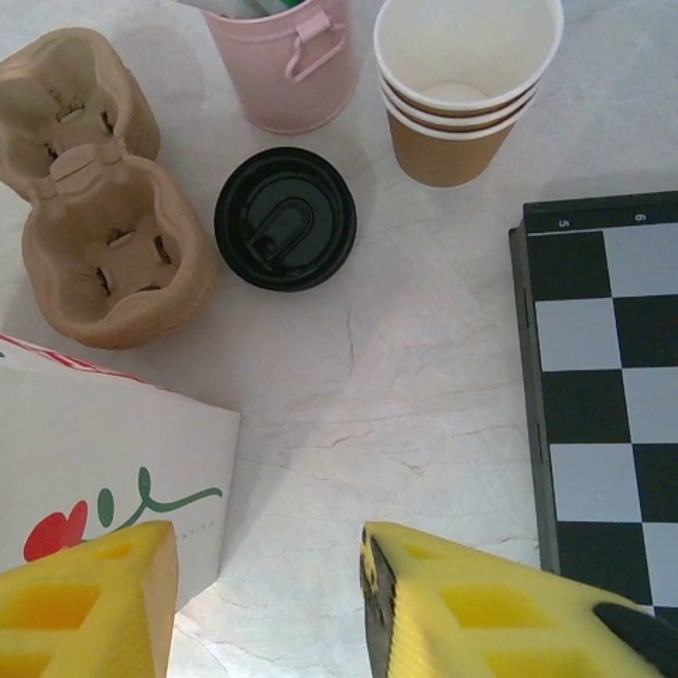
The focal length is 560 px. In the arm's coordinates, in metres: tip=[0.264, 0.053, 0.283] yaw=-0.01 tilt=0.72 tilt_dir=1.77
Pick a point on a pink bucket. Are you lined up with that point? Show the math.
Pink bucket: at (287, 57)
Spot straight below the gripper: (344, 496)
Gap right in the image ≈ -0.018 m
Gap up in the image ≈ 0.255 m
Image right, in the arm's axes = (cos(yaw), sin(yaw)) = (cos(-0.01), sin(-0.01)) = (1.000, -0.010)
Image up, in the arm's axes = (-sin(yaw), cos(yaw)) = (0.010, 1.000)
Move = gap right × image right + gap up × image up = -0.018 × (1.000, -0.010) + 0.255 × (0.010, 1.000) = (-0.015, 0.255) m
Target = tip + move = (0.264, 0.053) + (-0.015, 0.255) = (0.249, 0.308) m
Length of the move = √((-0.015)² + 0.255²) = 0.255 m
Lined up (within 0.02 m)? 0.255 ≥ 0.02, so no
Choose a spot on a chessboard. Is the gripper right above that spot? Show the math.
Chessboard: at (626, 396)
Spot straight below the gripper: (344, 496)
Gap right in the image ≈ 0.154 m
Gap up in the image ≈ 0.052 m
Image right, in the arm's axes = (cos(yaw), sin(yaw)) = (cos(-0.01), sin(-0.01)) = (1.000, -0.010)
Image up, in the arm's axes = (-sin(yaw), cos(yaw)) = (0.010, 1.000)
Move = gap right × image right + gap up × image up = 0.154 × (1.000, -0.010) + 0.052 × (0.010, 1.000) = (0.155, 0.050) m
Target = tip + move = (0.264, 0.053) + (0.155, 0.050) = (0.419, 0.103) m
Length of the move = √(0.155² + 0.050²) = 0.163 m
Lined up (within 0.02 m)? 0.163 ≥ 0.02, so no
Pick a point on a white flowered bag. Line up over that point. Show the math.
White flowered bag: at (82, 473)
Spot straight below the gripper: (344, 496)
Gap right in the image ≈ -0.075 m
Gap up in the image ≈ 0.013 m
Image right, in the arm's axes = (cos(yaw), sin(yaw)) = (cos(-0.01), sin(-0.01)) = (1.000, -0.010)
Image up, in the arm's axes = (-sin(yaw), cos(yaw)) = (0.010, 1.000)
Move = gap right × image right + gap up × image up = -0.075 × (1.000, -0.010) + 0.013 × (0.010, 1.000) = (-0.075, 0.014) m
Target = tip + move = (0.264, 0.053) + (-0.075, 0.014) = (0.189, 0.067) m
Length of the move = √((-0.075)² + 0.014²) = 0.076 m
Already lined up (within 0.02 m)? 0.076 ≥ 0.02, so no
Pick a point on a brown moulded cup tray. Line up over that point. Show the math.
Brown moulded cup tray: at (89, 212)
Spot straight below the gripper: (344, 496)
Gap right in the image ≈ -0.150 m
Gap up in the image ≈ 0.177 m
Image right, in the arm's axes = (cos(yaw), sin(yaw)) = (cos(-0.01), sin(-0.01)) = (1.000, -0.010)
Image up, in the arm's axes = (-sin(yaw), cos(yaw)) = (0.010, 1.000)
Move = gap right × image right + gap up × image up = -0.150 × (1.000, -0.010) + 0.177 × (0.010, 1.000) = (-0.148, 0.178) m
Target = tip + move = (0.264, 0.053) + (-0.148, 0.178) = (0.116, 0.231) m
Length of the move = √((-0.148)² + 0.178²) = 0.231 m
Already lined up (within 0.02 m)? 0.231 ≥ 0.02, so no
